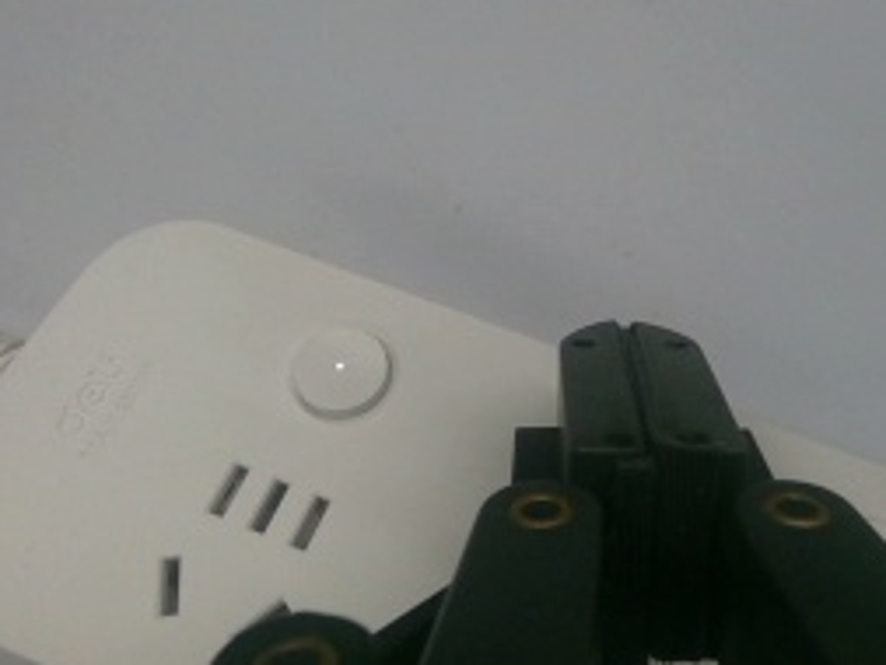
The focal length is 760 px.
Measured across, the round button comes to 1.4 cm.
Measured from the camera, the white power strip is 10.6 cm away.
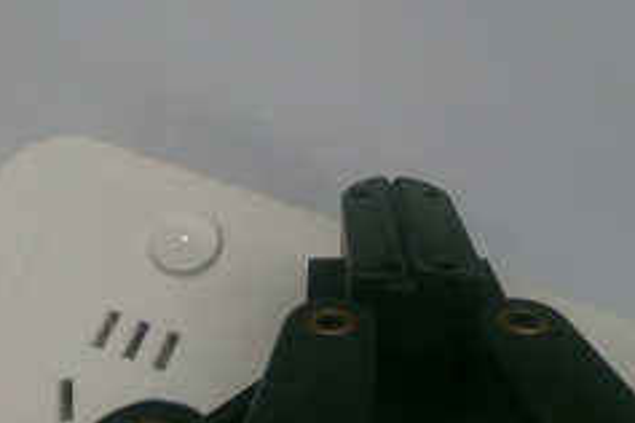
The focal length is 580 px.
Measured across, the white round button comes to 1.4 cm.
Measured from the camera, the white round button is 12.1 cm away.
